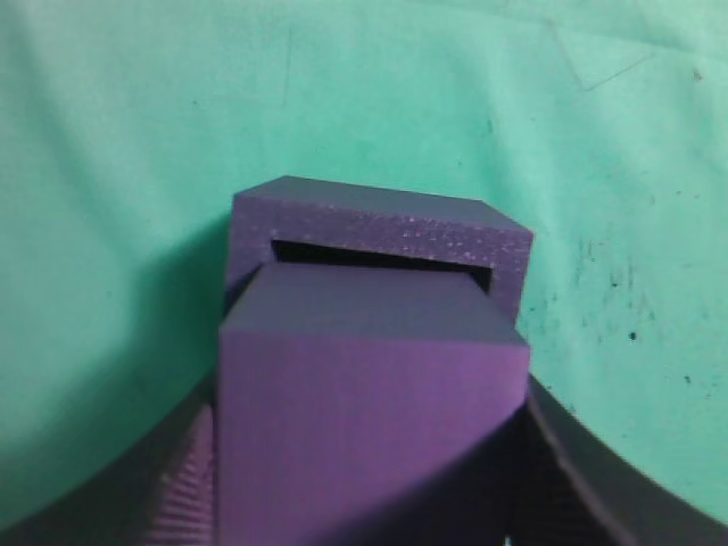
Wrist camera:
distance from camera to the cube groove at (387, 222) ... 5.7 inches
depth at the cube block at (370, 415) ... 3.8 inches
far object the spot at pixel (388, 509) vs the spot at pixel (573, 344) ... the spot at pixel (573, 344)
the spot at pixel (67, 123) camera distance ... 8.8 inches
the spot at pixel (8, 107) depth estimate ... 8.8 inches
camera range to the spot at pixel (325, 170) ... 8.8 inches
